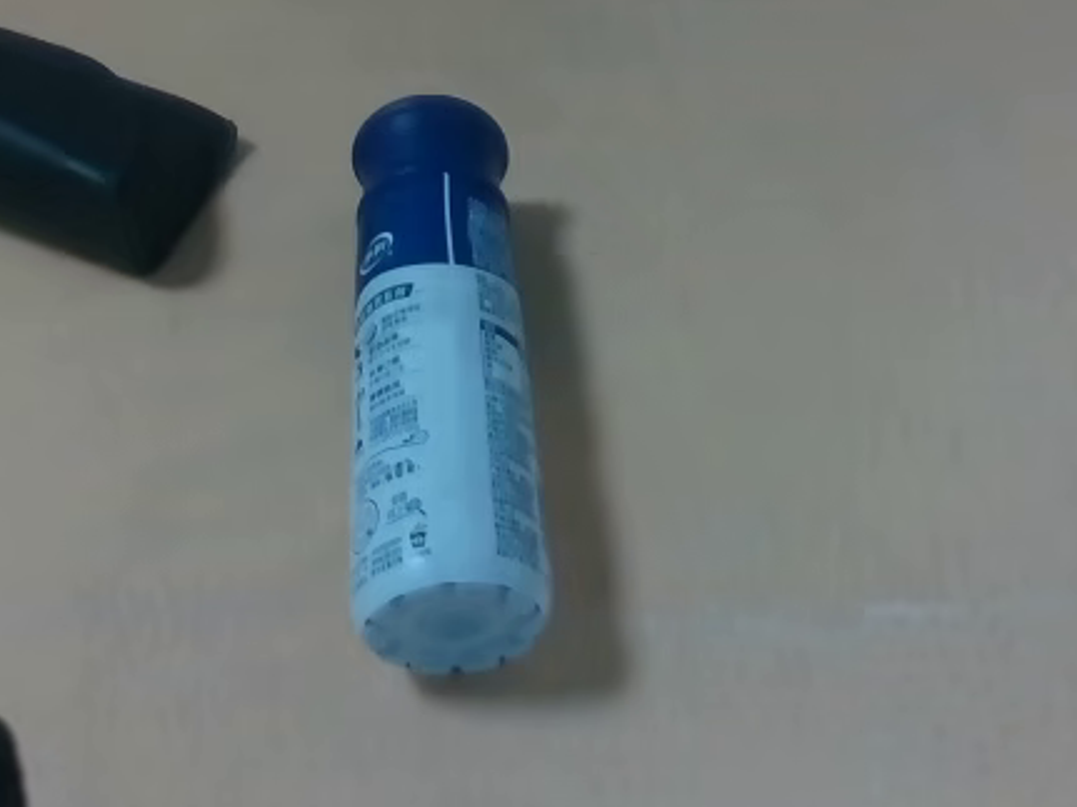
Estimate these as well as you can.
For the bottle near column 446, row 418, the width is 4.8 centimeters.
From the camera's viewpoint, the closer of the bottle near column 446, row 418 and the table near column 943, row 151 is the bottle.
